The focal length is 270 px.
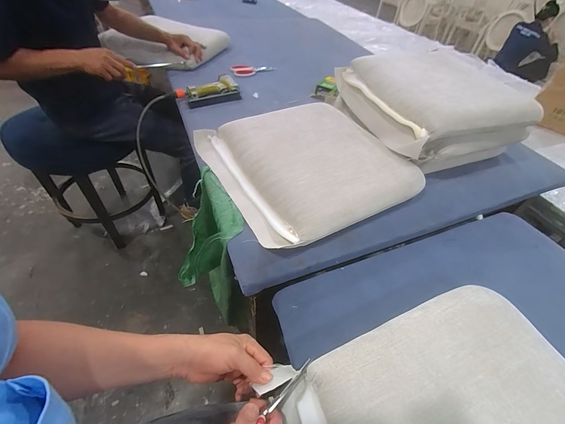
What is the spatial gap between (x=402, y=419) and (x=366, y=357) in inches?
3.14

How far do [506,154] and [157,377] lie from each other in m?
1.050

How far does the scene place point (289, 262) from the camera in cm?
51.5

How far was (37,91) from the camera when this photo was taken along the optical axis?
3.206 ft

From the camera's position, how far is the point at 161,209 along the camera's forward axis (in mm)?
1638

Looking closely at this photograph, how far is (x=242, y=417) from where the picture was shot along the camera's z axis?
1.079 feet

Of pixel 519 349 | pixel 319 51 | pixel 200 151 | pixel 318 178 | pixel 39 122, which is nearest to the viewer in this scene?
pixel 519 349

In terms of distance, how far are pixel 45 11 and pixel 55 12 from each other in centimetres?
2.4

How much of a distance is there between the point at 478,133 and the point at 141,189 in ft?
5.721

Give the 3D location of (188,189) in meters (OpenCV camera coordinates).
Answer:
(-0.547, -0.130, 1.628)

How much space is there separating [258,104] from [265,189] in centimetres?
49.5

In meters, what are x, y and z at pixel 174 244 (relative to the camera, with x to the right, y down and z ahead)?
(-0.569, 0.176, 1.470)

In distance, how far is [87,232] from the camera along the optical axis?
1483 millimetres

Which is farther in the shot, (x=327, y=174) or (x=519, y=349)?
(x=327, y=174)

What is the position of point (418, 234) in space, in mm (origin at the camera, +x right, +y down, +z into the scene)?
(320, 52, 620)

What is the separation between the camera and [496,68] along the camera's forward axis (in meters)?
1.771

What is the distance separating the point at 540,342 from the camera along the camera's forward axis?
40.3 centimetres

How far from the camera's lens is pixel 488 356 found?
0.381 m

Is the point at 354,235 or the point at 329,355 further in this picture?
the point at 354,235

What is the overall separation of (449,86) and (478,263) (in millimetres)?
456

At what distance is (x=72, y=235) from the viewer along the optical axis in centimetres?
146.1

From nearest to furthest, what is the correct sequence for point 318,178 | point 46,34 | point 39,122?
point 318,178 < point 46,34 < point 39,122

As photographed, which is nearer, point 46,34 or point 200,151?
point 200,151
